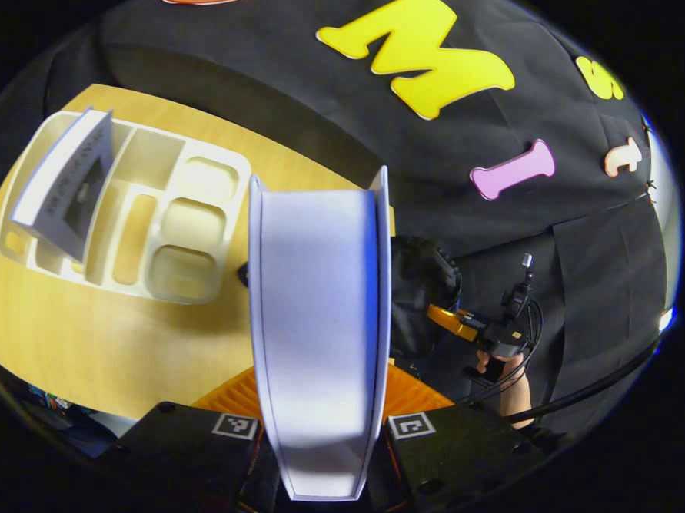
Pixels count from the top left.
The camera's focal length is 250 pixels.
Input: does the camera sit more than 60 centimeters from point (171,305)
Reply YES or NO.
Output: NO
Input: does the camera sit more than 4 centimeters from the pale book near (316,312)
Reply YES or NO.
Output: YES
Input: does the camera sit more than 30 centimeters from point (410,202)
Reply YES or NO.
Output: YES
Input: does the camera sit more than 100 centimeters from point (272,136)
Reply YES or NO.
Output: NO
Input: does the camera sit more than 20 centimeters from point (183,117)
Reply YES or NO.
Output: YES
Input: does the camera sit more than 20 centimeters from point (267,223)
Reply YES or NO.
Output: NO
